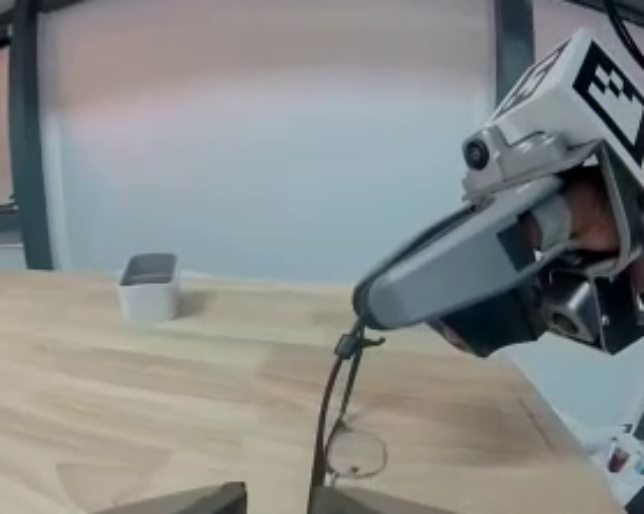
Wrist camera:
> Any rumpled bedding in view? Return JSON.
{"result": false}
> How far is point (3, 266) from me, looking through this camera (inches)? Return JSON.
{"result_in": 51.1}
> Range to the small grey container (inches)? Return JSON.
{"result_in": 21.4}
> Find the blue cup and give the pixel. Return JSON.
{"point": null}
